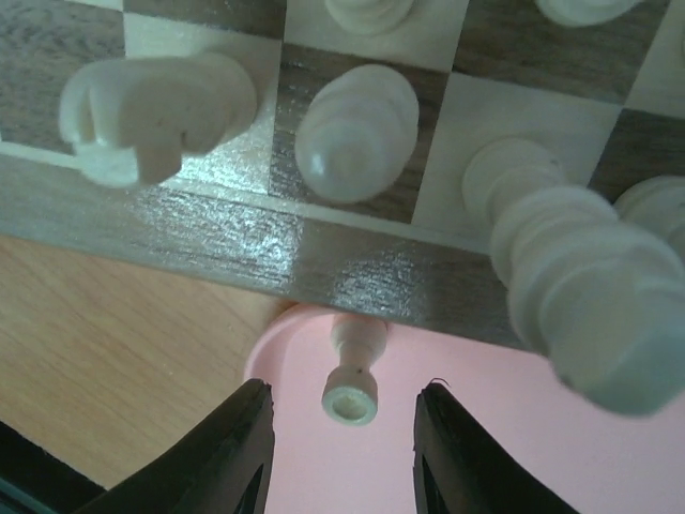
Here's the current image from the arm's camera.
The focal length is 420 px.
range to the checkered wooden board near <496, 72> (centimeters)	7.3
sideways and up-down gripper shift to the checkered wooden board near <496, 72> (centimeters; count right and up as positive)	(+2.6, +6.9)
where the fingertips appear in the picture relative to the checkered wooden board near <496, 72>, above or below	below
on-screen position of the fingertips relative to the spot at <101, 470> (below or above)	above
